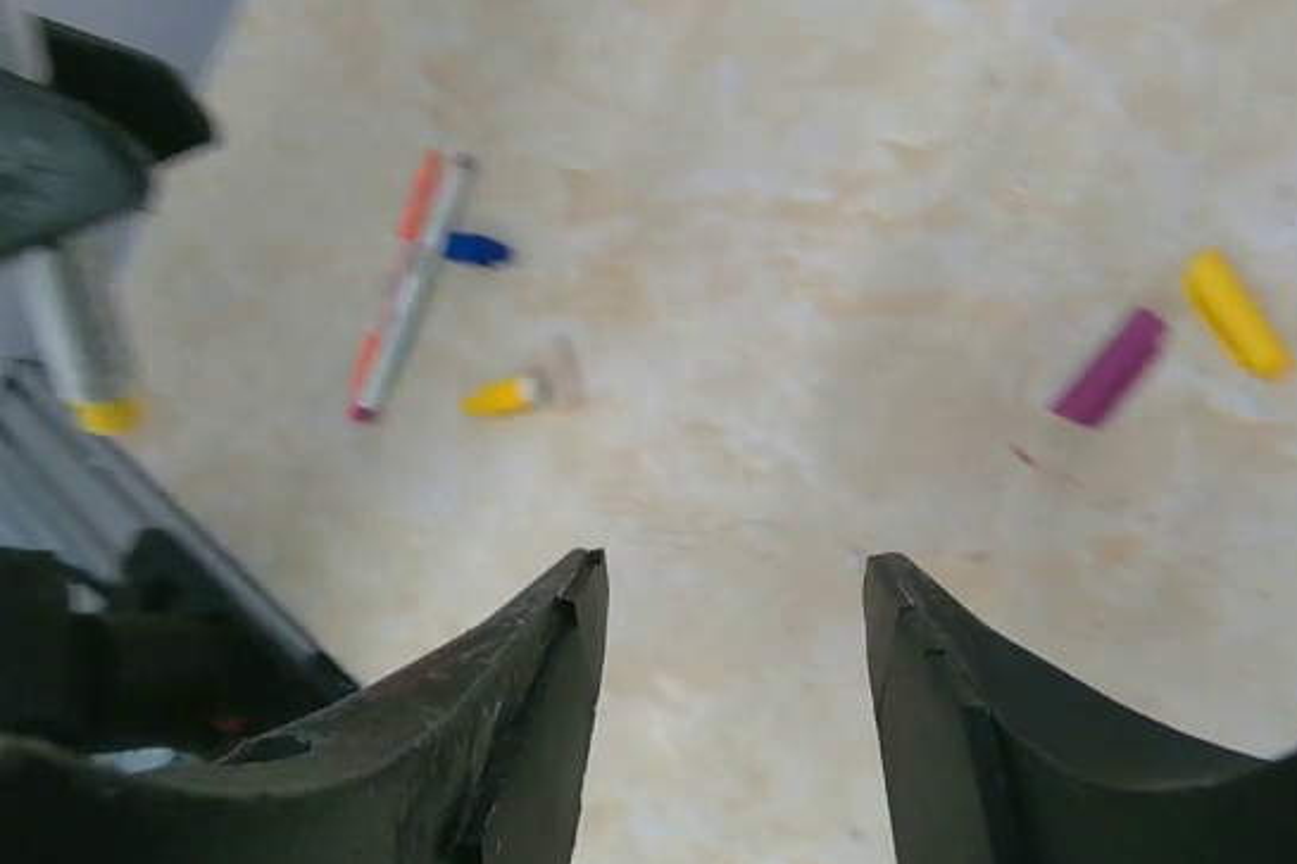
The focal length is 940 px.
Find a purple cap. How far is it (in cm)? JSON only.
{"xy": [1124, 358], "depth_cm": 28.5}
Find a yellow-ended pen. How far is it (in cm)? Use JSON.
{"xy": [1214, 286], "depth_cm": 27.5}
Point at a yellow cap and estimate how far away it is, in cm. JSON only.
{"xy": [98, 417], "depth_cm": 15.5}
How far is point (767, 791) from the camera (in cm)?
32.4
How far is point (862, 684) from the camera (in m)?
0.315
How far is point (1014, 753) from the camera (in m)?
0.073
